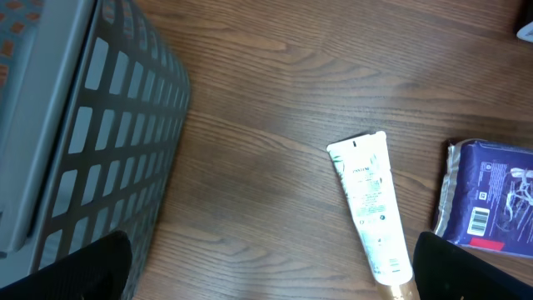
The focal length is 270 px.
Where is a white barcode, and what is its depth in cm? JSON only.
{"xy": [476, 218], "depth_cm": 31.6}
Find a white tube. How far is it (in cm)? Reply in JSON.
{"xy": [371, 212], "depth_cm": 33.7}
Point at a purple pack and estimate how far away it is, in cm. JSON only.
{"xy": [491, 196], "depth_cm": 31.2}
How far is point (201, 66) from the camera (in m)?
0.376
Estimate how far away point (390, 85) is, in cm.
36.6
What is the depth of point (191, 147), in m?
0.383
